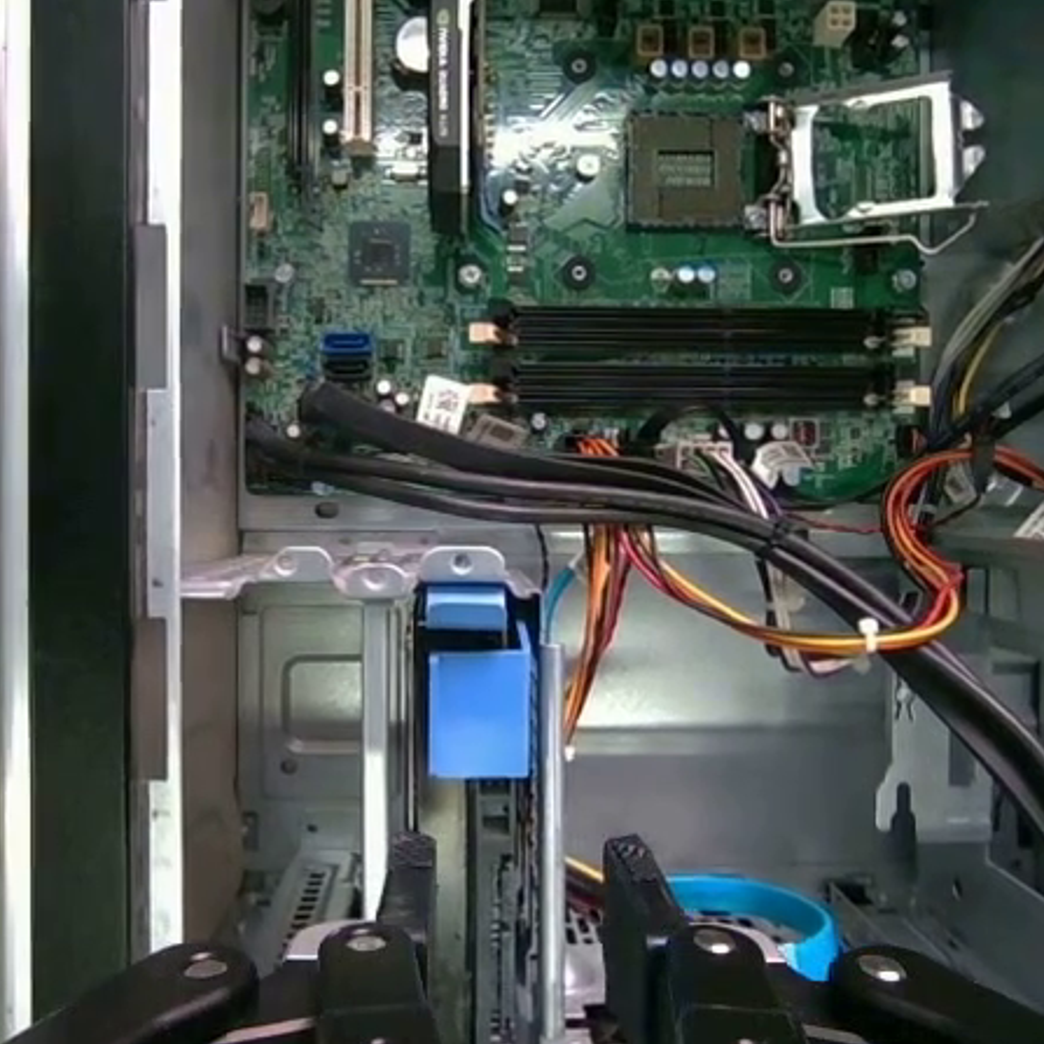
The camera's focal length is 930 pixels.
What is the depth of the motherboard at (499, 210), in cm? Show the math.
Physical size ≈ 21.6 cm
Opposite edges: (248, 206), (870, 217)
Size in pixels = √((870 − 248)² + (217 − 206)²) = 622 px
Depth = focal length × physical size ÷ size in pixels = 930 × 21.6 ÷ 622 = 32.3 cm
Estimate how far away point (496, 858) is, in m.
0.195
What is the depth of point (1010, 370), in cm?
33.8
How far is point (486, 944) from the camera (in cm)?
19.6
